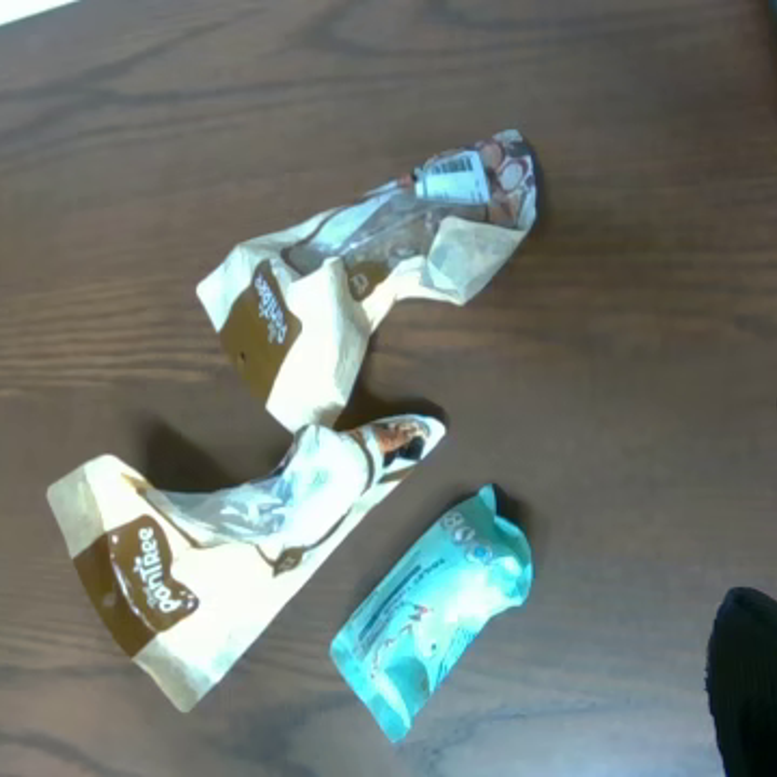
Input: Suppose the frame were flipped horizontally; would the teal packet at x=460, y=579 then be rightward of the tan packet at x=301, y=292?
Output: no
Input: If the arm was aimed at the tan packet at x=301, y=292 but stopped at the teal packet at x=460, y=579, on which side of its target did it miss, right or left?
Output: right
